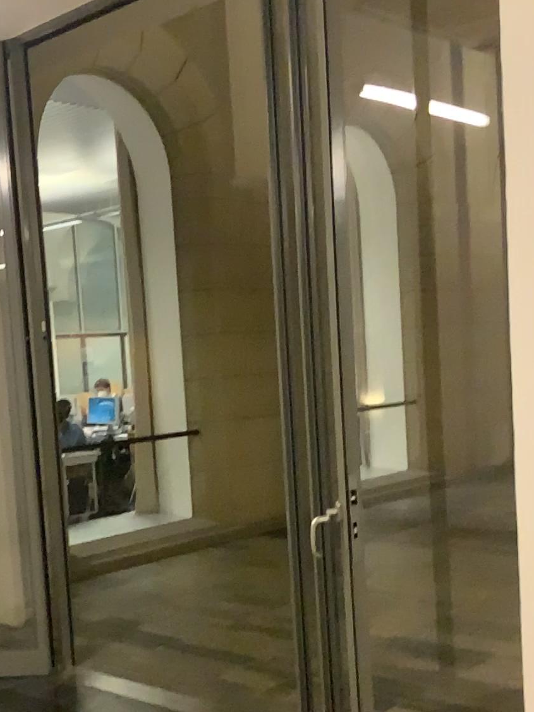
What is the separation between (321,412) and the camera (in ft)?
10.1

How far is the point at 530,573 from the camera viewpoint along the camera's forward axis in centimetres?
273

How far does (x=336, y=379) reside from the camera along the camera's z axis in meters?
3.05

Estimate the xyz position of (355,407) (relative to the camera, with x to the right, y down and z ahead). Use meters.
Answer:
(0.27, 0.16, 3.10)

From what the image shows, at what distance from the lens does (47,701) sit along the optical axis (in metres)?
4.40

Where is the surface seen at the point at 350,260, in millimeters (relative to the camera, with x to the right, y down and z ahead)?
(245, -280, 3037)

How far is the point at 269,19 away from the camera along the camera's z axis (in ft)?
12.5

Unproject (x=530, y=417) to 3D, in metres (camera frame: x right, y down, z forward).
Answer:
(0.70, 0.16, 2.72)

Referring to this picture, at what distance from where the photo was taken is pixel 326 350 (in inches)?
119

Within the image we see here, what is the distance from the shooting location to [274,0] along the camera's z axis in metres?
3.79

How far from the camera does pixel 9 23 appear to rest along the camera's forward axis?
4865mm

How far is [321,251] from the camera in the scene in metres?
3.04
